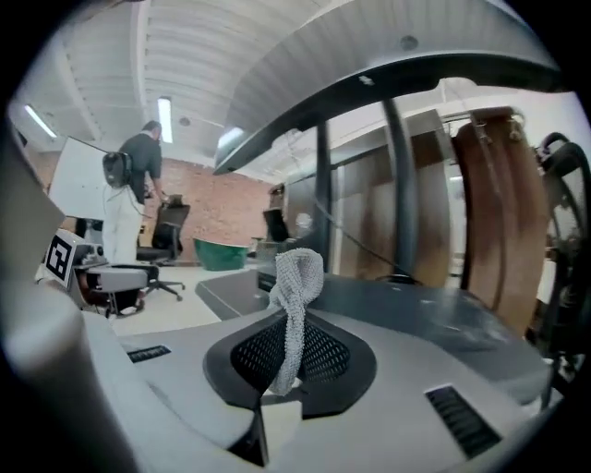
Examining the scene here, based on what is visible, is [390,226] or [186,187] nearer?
[390,226]

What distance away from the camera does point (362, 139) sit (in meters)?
0.472

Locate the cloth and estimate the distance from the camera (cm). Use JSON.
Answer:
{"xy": [295, 306], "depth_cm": 9.1}

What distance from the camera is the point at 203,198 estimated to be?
351.4cm

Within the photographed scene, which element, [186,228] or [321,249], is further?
[186,228]

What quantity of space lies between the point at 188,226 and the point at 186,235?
0.231 m

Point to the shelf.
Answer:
[443,315]

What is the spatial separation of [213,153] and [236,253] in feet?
10.325

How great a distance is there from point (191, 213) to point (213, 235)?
2.847ft

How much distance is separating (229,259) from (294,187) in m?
3.233

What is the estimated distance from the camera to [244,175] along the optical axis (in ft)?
14.378

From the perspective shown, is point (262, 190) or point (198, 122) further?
point (262, 190)

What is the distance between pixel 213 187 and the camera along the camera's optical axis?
3.703 m

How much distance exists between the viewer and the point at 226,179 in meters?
3.966

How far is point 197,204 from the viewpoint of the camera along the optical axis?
3.392m

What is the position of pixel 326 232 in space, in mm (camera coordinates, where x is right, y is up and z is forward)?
(90, 9, 394)

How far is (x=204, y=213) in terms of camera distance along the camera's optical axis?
3547mm

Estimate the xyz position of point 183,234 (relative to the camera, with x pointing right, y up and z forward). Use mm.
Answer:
(-2987, 34, 3155)

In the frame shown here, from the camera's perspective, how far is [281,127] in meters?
0.379
